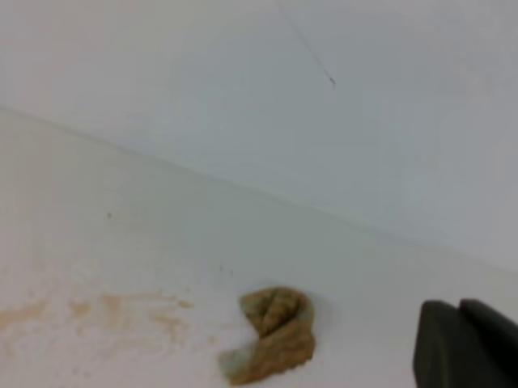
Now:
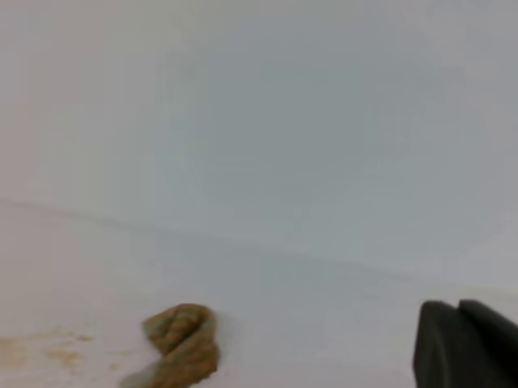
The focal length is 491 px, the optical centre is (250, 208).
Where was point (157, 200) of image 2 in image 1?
[263, 159]
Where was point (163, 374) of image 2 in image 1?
[259, 358]
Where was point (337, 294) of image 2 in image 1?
[446, 291]
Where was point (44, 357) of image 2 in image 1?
[149, 320]
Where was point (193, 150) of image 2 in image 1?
[307, 114]
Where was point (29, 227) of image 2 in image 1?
[137, 174]
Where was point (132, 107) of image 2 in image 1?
[249, 61]
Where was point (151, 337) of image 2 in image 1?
[248, 315]
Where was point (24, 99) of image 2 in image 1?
[140, 41]
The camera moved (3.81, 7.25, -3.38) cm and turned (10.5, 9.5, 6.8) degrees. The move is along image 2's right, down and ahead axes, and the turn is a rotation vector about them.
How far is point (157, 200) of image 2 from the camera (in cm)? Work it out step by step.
Same point in image 1: (263, 159)
Lens distortion: small
Without the rotation = (263, 159) rotated by (-10.5, -9.5, -6.8) degrees = (181, 253)
Parallax in y = 253 - 200 = 53 px
Pixels from centre = 253 - 208 = 45 px
Depth = (focal length × move down - pixels from centre × move ahead) / parallax = (491 × 7.25 - 45 × (-3.38)) / 53 = (3559.75 - (-152.1)) / 53 = 3711.85 / 53 = 70.0 cm
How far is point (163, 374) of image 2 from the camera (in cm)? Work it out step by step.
Same point in image 1: (259, 358)
Lens distortion: small
Without the rotation = (259, 358) rotated by (-10.5, -9.5, -6.8) degrees = (200, 468)
Parallax in y = 468 - 374 = 94 px
Pixels from centre = 468 - 208 = 260 px
Depth = (focal length × move down - pixels from centre × move ahead) / parallax = (491 × 7.25 - 260 × (-3.38)) / 94 = (3559.75 - (-878.8)) / 94 = 4438.55 / 94 = 47.2 cm
